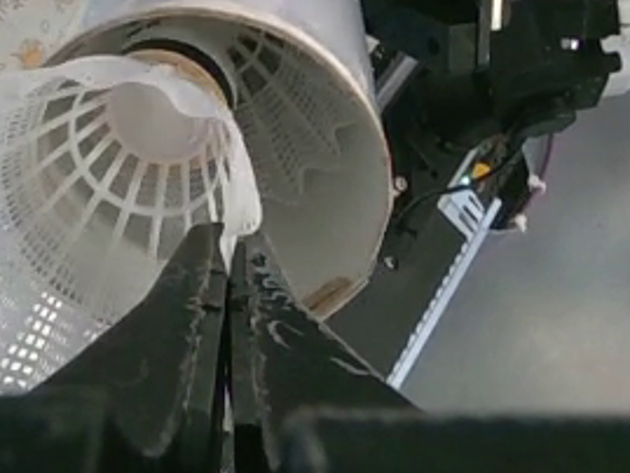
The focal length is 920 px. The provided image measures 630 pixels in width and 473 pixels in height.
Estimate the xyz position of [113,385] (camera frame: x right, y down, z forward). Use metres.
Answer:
(-0.018, 0.013, 0.083)

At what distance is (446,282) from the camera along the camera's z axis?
0.648m

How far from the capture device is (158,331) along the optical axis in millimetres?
97

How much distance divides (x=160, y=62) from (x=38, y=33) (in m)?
0.375

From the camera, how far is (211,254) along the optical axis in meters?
0.126

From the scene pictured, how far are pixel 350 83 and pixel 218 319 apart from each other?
6.5 cm

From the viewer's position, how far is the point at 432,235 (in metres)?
0.650

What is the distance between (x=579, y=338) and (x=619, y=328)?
0.162 ft

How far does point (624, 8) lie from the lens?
26.6 cm

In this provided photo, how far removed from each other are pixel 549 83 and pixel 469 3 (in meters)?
0.260

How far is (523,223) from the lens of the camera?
0.705 m

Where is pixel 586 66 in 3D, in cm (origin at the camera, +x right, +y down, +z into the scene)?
(16.2, -10.2, 55.2)

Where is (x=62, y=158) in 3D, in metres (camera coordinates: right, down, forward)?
(-0.048, -0.015, 0.168)

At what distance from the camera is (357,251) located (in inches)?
6.78

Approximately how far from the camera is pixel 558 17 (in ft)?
0.894

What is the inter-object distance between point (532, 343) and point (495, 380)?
4.9 cm

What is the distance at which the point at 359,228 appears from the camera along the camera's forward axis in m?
0.172

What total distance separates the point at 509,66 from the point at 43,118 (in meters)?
0.446
